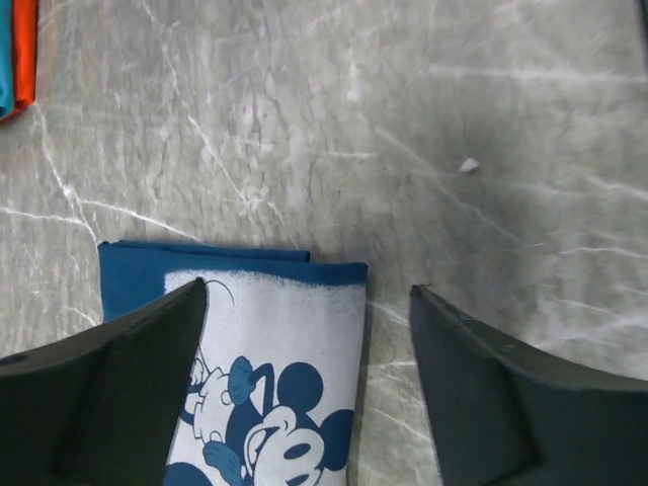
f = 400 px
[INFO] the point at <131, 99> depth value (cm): 33.5
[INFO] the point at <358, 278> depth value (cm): 20.2
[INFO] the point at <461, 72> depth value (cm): 19.7
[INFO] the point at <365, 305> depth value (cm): 21.2
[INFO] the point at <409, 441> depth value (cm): 19.4
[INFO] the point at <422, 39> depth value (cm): 20.8
